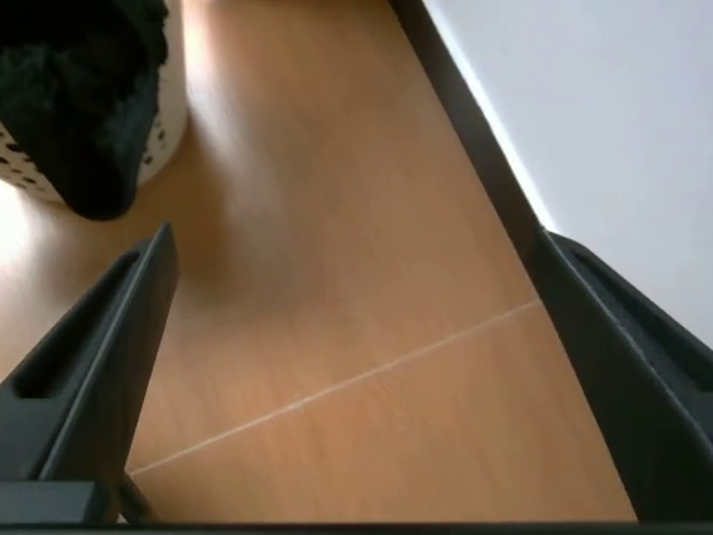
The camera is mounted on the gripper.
closer to viewer the point at 162,492 vs the point at 308,75 - The point at 162,492.
distance camera to the point at 177,333 - 25.7 inches.
estimated 3D distance, the point at 308,75 to the point at 177,333 - 18.2 inches.
dist the point at 345,358 to the point at 162,492 - 11.8 inches.
estimated depth of the point at 300,477 - 25.0 inches.
the point at 333,486 camera distance - 25.1 inches.
the point at 412,465 depth from viewpoint - 26.0 inches.
